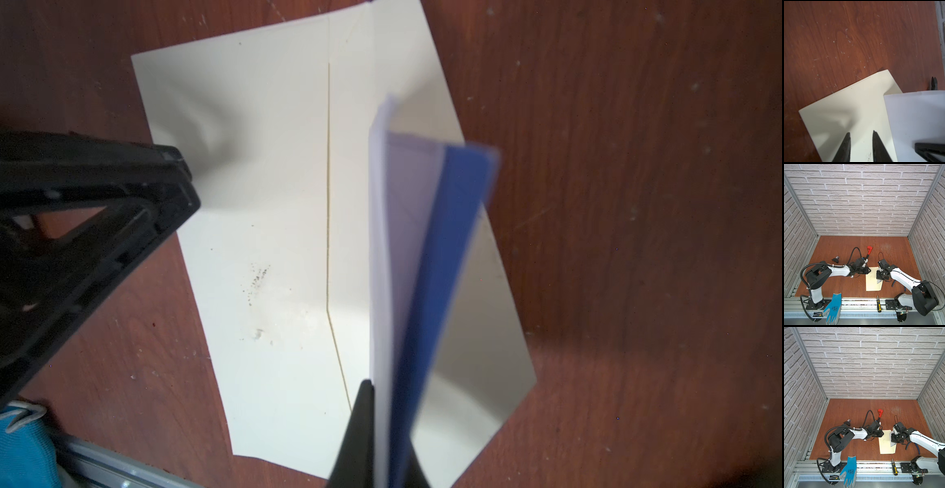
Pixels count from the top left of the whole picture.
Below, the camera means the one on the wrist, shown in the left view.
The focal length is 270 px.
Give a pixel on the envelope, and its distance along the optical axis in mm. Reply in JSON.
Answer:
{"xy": [254, 169], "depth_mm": 120}

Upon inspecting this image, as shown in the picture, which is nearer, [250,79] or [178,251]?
[250,79]

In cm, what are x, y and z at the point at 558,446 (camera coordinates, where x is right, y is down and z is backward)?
(7.9, 8.4, -11.7)

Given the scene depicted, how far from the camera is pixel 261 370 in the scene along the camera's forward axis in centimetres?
15.5

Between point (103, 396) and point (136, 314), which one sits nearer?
point (136, 314)

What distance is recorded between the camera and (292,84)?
0.346 feet

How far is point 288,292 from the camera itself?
13.4 cm

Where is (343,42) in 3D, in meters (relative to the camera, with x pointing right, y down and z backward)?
(-0.011, -0.064, -0.096)

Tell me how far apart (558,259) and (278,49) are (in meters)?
0.125

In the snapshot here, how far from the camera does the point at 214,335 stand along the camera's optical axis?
0.158 meters

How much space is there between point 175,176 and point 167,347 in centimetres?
13.5

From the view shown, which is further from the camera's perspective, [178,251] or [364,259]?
[178,251]

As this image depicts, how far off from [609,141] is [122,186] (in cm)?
14.8

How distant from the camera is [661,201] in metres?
0.084

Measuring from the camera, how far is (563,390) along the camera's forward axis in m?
0.109

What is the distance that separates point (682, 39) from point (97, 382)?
362mm

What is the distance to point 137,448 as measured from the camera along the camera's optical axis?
0.732 feet

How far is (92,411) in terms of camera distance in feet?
0.746
